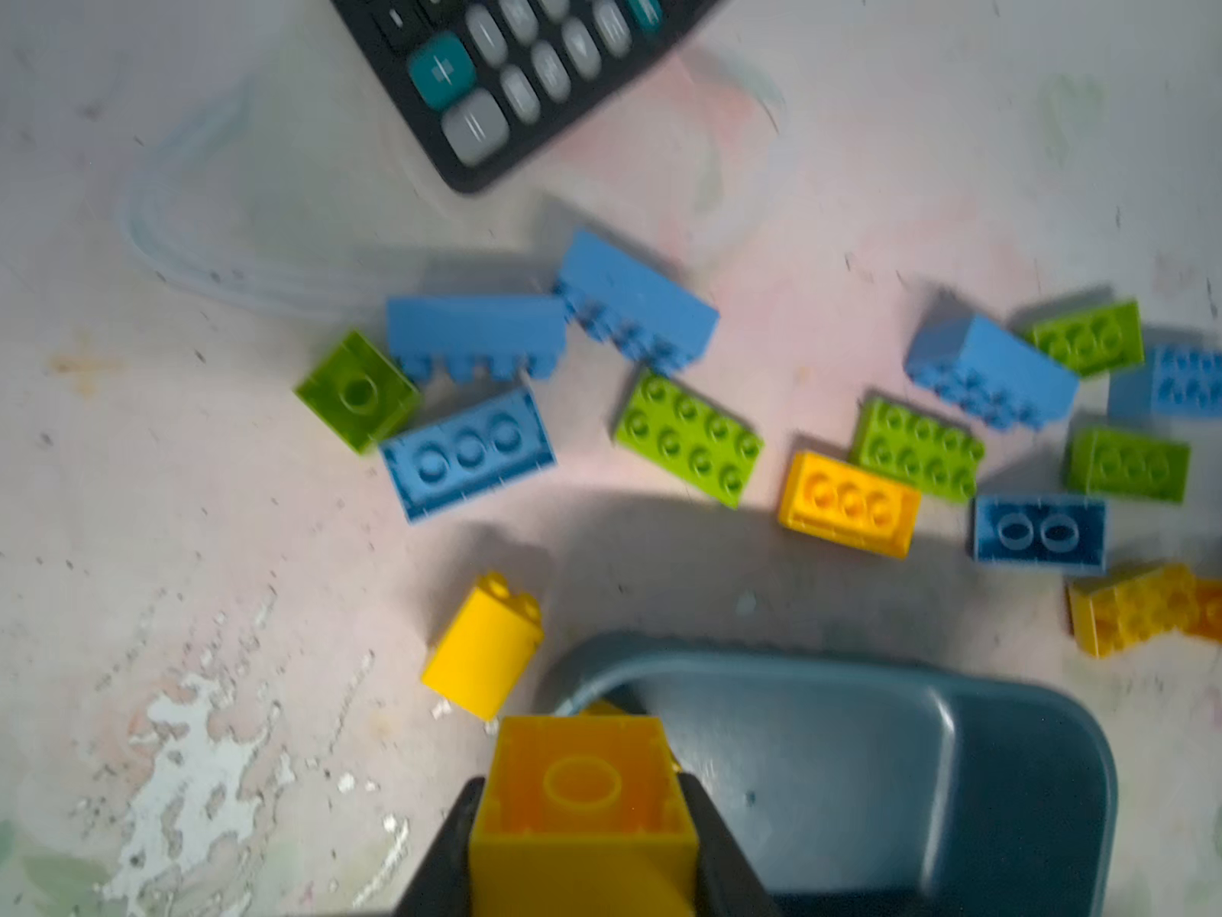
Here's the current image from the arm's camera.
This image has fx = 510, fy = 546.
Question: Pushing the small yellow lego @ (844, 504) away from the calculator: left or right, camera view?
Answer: Right

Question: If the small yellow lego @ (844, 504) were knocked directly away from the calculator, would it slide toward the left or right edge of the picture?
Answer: Right

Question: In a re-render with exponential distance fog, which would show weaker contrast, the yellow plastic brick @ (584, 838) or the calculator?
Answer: The calculator

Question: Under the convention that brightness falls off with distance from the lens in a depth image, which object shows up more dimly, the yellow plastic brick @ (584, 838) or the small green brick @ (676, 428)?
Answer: The small green brick

